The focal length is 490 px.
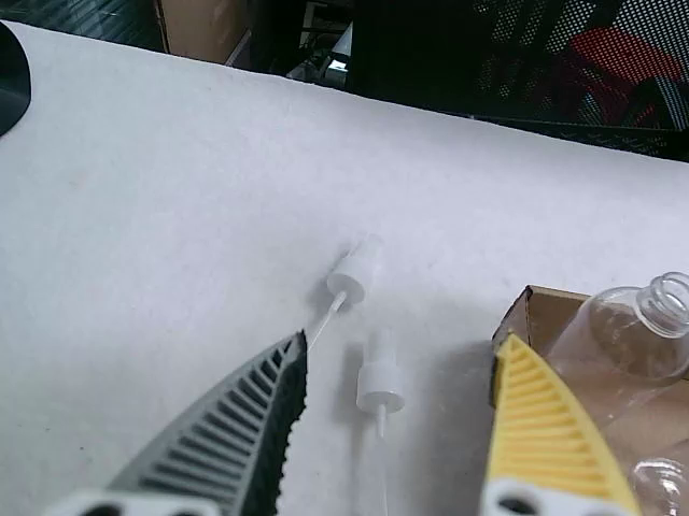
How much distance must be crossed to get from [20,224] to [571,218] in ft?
1.081

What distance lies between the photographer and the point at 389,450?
0.711 ft

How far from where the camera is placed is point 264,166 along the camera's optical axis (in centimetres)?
31.8

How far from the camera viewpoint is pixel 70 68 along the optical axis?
1.147 ft

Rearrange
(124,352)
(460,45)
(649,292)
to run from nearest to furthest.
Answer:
1. (649,292)
2. (124,352)
3. (460,45)

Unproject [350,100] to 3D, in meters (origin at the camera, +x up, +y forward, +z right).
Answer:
(0.120, 0.379, 0.012)

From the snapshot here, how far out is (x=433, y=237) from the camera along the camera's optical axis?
0.984 ft

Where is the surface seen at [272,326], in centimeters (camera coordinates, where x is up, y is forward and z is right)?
(-3.7, 24.9, -3.2)

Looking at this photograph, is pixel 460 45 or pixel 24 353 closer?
pixel 24 353

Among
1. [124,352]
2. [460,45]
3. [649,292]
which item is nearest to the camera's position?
[649,292]

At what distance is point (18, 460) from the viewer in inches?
7.77

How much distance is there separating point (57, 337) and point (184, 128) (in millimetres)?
160

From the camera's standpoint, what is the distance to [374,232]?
0.297 metres

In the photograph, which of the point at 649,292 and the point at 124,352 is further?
the point at 124,352

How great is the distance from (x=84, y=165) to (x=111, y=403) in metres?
0.152

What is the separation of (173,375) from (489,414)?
0.498 feet

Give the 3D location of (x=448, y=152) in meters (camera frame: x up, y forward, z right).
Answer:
(0.074, 0.351, 0.081)

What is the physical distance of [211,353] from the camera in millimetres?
236

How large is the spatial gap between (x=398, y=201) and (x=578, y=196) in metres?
0.128

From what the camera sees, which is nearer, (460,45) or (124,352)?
(124,352)

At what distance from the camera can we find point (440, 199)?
1.050 feet

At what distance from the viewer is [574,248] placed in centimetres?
30.6

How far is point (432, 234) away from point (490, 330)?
6.9cm
